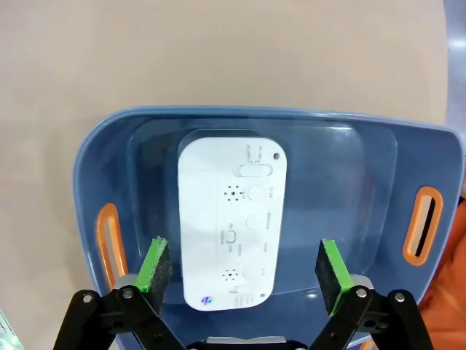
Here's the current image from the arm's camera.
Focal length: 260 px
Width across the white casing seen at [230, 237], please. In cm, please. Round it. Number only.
7
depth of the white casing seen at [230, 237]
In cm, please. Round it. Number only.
17
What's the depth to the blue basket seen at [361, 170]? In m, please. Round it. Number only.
0.24
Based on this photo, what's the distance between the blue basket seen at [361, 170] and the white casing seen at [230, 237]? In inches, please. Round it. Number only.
6
